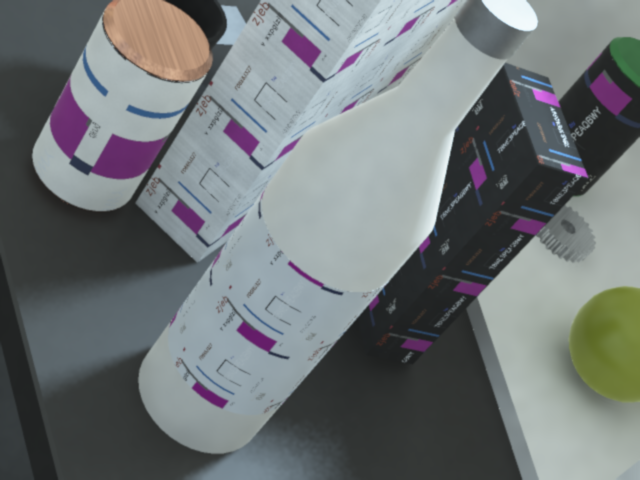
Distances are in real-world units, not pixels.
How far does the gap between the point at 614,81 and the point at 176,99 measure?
0.39 metres

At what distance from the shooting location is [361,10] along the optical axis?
2.140ft

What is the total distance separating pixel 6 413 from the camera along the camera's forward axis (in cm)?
177.9

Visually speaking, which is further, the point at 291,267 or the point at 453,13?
the point at 453,13

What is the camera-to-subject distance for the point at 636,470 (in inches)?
28.39

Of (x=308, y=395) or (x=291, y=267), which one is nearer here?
(x=291, y=267)

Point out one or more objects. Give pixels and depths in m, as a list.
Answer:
- box (479,212): 0.728 m
- bottle (322,241): 0.580 m

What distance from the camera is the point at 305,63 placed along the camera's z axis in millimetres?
683

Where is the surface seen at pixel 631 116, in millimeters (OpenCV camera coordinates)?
(235, -93, 958)

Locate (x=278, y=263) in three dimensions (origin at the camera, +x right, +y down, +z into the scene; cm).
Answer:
(-2.0, 1.1, 59.8)

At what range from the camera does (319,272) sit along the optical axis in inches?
23.26

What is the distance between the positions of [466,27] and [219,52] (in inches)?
14.86

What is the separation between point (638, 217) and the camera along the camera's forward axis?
1.06 m

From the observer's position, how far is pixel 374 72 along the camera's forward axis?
77.5cm

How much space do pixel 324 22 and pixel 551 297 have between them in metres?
0.34

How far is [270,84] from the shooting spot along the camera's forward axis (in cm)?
70.0

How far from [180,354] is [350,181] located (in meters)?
0.15

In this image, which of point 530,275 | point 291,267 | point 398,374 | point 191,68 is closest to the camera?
point 291,267
